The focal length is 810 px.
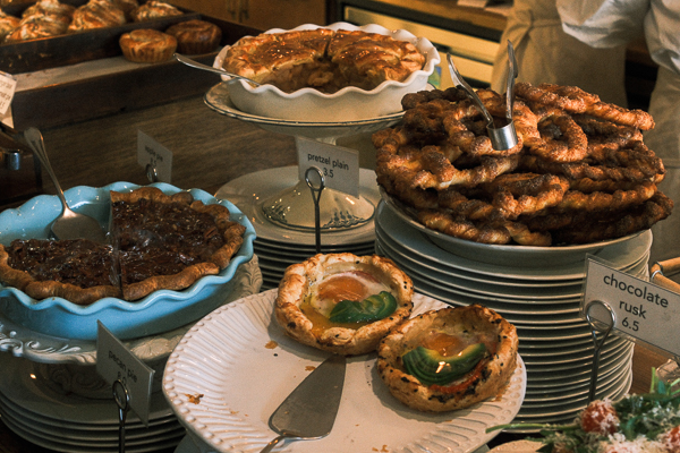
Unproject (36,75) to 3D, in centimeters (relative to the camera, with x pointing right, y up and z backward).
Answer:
(-77, 39, -208)

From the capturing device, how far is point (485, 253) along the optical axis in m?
0.98

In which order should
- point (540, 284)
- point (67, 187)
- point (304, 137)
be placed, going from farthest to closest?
point (67, 187) → point (304, 137) → point (540, 284)

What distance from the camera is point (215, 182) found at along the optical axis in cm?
193

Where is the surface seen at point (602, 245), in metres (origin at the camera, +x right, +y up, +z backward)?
(0.31, -0.02, -0.95)

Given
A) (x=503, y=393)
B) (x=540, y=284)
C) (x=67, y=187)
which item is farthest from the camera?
(x=67, y=187)

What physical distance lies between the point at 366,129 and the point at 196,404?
625mm

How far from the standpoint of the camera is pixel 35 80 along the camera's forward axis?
2.04 metres

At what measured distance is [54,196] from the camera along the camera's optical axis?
1287 mm

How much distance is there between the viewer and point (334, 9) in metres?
3.70

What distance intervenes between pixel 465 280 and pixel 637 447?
0.38m

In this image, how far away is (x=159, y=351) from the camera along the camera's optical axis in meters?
1.01

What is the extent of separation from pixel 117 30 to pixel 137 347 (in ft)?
4.65

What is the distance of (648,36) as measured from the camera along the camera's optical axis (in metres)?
2.06

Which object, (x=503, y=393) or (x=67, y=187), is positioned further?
(x=67, y=187)

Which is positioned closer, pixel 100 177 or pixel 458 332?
pixel 458 332

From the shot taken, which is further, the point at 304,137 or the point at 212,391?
the point at 304,137

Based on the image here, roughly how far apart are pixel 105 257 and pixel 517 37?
2079mm

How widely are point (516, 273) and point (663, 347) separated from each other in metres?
0.21

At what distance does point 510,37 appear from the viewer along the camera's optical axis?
2.87m

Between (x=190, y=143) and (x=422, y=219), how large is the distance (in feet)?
3.44

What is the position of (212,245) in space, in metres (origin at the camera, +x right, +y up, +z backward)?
(-0.18, -0.03, -1.15)

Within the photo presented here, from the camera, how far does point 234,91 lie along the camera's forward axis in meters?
1.31
